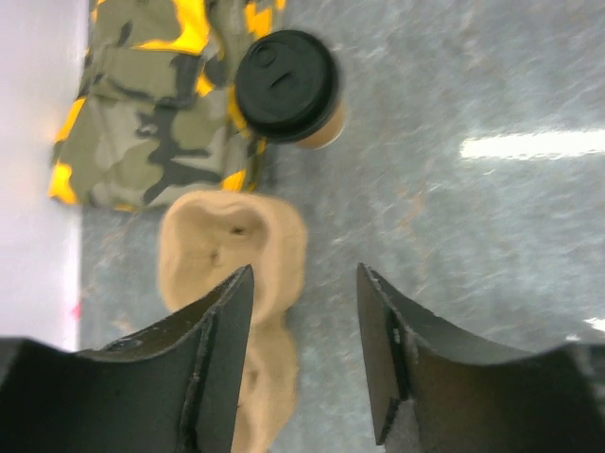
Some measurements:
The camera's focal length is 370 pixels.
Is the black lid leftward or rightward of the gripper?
Left.
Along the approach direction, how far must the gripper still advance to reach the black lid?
18.2 centimeters.
